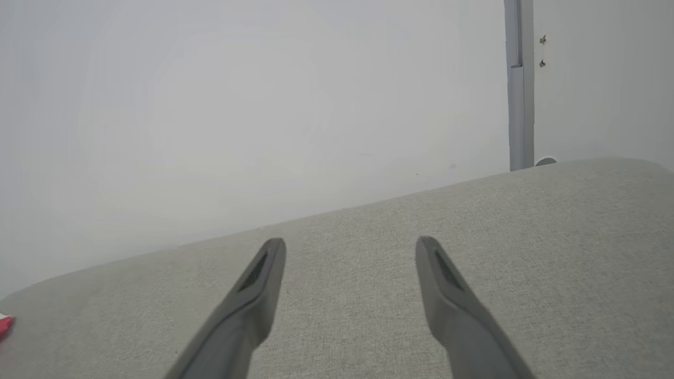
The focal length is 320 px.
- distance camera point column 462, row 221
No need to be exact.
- 34 cm
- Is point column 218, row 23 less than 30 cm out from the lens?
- no
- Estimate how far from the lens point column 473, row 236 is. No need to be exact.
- 32 cm
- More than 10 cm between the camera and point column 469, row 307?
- no
